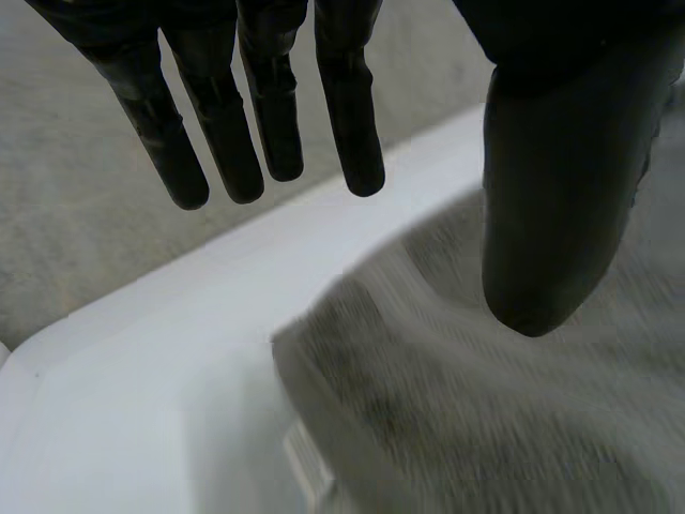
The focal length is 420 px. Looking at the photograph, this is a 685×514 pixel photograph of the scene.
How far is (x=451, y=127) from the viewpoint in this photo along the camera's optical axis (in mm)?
683

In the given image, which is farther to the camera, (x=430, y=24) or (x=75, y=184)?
(x=430, y=24)

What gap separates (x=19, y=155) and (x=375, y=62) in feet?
1.616

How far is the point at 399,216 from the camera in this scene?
1.476 ft

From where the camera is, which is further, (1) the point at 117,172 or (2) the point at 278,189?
(2) the point at 278,189

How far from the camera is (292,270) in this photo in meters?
0.429

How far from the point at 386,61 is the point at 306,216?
298 mm

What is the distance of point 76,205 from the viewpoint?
526 millimetres

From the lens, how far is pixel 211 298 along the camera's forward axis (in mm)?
441

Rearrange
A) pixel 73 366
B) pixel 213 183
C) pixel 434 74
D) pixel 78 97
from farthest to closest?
1. pixel 434 74
2. pixel 213 183
3. pixel 78 97
4. pixel 73 366

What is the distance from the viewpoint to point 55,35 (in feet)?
1.558

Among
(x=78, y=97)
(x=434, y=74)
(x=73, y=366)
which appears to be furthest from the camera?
(x=434, y=74)

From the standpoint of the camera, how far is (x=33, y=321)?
53.6cm

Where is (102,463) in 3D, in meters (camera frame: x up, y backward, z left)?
(-0.136, -0.280, 0.162)

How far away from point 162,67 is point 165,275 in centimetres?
26.4

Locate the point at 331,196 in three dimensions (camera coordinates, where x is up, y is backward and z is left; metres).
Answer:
(0.090, -0.588, 0.017)

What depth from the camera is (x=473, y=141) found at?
0.585 metres

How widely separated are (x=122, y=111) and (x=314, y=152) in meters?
0.262

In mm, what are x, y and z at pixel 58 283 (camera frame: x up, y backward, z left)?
(-29, -539, 369)

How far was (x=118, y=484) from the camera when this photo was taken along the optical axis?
0.258 metres

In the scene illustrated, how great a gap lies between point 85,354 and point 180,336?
122 millimetres

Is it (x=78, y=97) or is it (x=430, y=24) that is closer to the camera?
(x=78, y=97)

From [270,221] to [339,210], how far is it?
0.115 m
